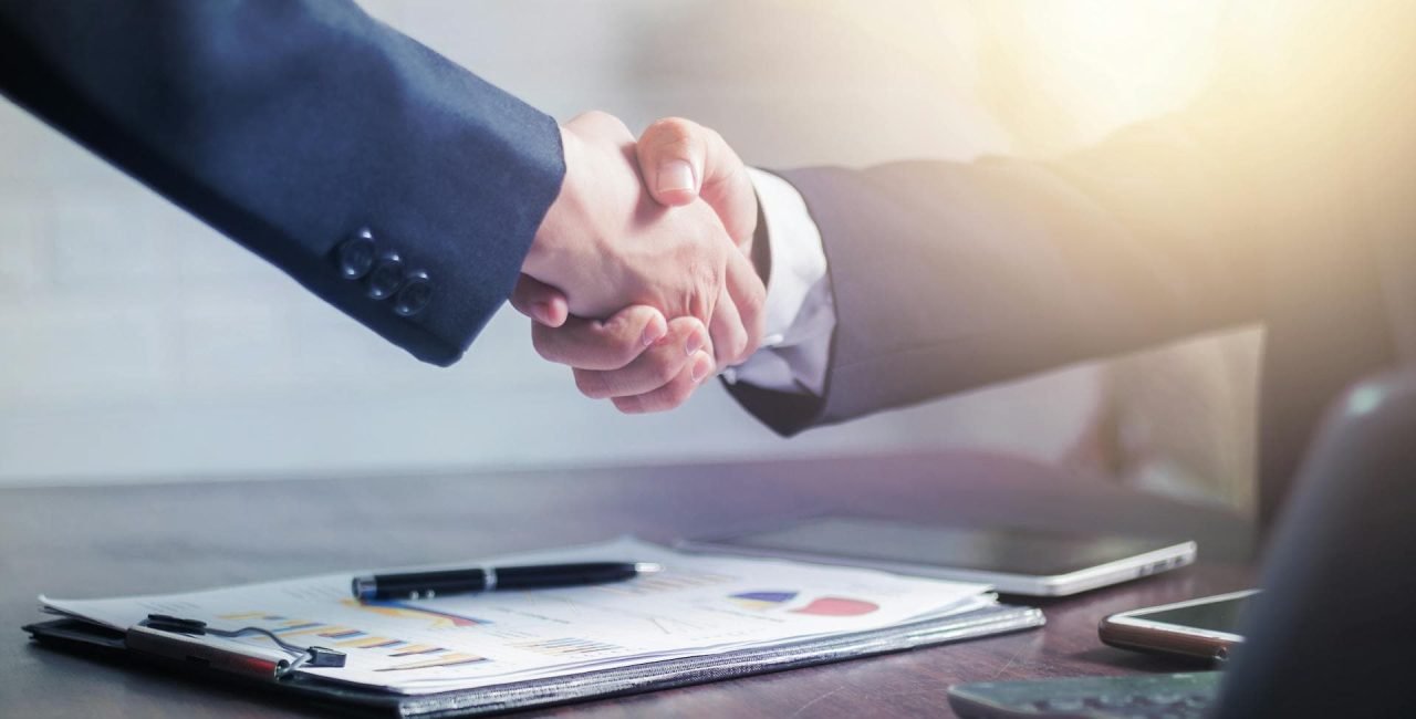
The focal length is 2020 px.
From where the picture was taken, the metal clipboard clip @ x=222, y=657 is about 651 mm away.
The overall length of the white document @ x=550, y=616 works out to 336 mm.
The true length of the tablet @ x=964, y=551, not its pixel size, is 218 mm.
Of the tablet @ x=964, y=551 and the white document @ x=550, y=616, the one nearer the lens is the white document.
